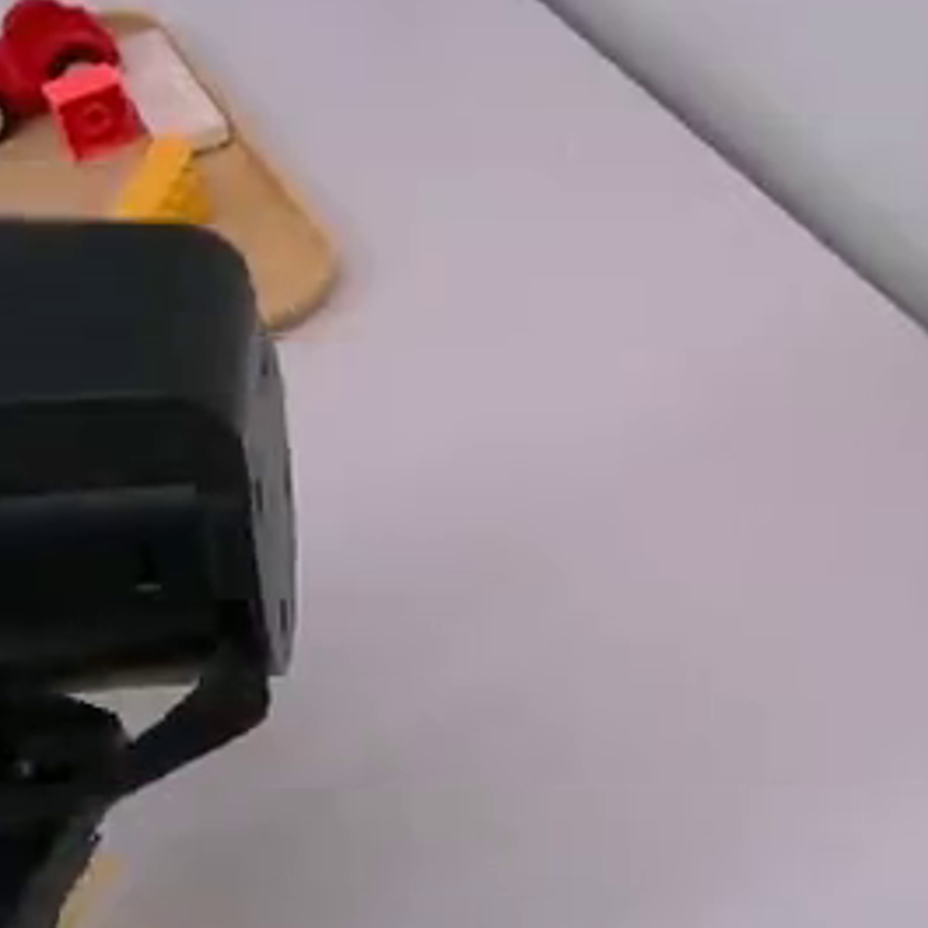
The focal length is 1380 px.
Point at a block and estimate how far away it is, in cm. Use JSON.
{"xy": [92, 106], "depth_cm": 62.3}
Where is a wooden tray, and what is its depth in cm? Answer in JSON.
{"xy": [22, 176], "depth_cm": 62.5}
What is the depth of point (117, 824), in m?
0.413
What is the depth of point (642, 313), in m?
0.560
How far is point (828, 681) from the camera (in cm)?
44.1
